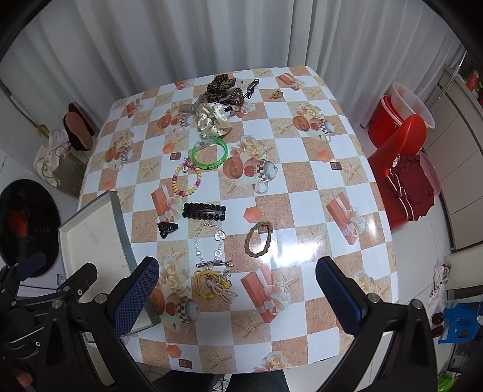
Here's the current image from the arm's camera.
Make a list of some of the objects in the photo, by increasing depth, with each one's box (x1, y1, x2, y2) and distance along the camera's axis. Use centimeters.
1. yellow hair tie: [194, 270, 220, 300], 30.4 cm
2. black beaded hair clip: [157, 222, 178, 239], 33.1 cm
3. white tray: [59, 191, 160, 334], 33.2 cm
4. black beaded hair clip: [182, 203, 226, 221], 33.7 cm
5. colorful beaded bracelet: [172, 159, 202, 197], 37.1 cm
6. cream satin scrunchie: [196, 103, 232, 138], 38.2 cm
7. green bracelet: [190, 137, 228, 170], 39.4 cm
8. black claw clip: [243, 78, 260, 99], 44.9 cm

